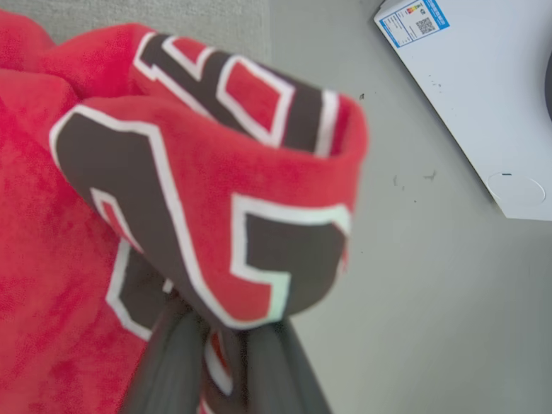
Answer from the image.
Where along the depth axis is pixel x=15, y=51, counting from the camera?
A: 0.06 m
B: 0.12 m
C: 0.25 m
B: 0.12 m
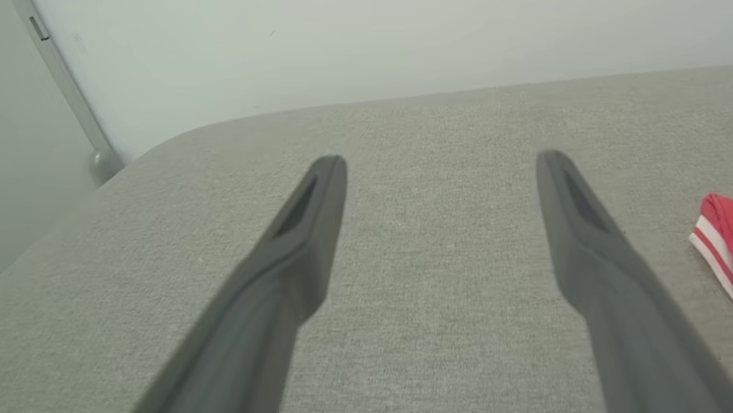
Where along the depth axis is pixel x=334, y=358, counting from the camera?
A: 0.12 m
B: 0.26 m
B: 0.26 m
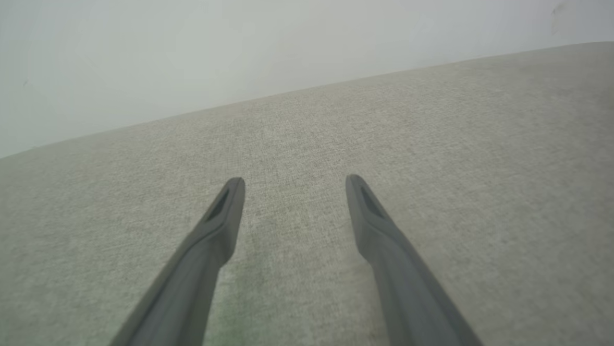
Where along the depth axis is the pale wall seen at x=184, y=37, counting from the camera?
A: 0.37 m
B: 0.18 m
A: 0.37 m
